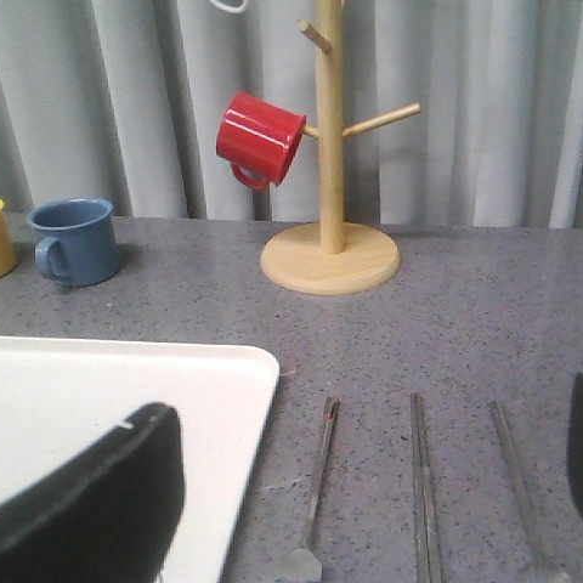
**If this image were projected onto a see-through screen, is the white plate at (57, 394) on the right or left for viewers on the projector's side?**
left

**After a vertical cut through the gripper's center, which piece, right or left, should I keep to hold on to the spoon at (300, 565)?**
left

